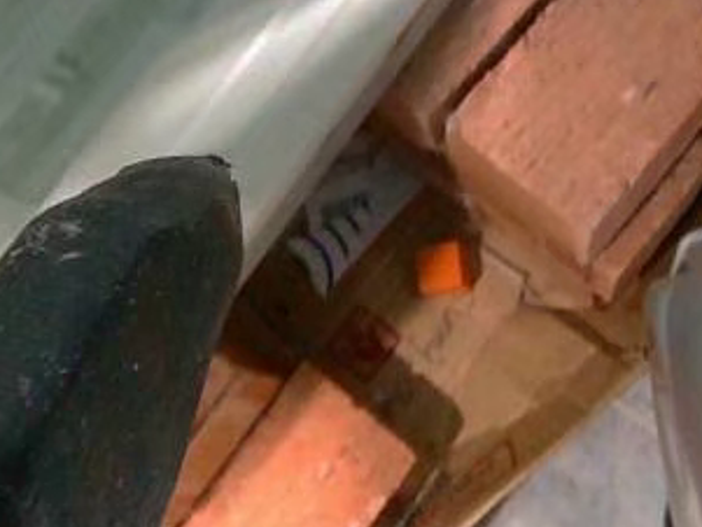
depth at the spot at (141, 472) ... 78 mm
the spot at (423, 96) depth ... 458 mm
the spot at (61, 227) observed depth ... 79 mm
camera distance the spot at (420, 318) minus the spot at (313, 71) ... 191 mm
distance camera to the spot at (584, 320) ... 572 mm
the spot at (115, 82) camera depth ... 439 mm
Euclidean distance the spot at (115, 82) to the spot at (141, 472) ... 384 mm
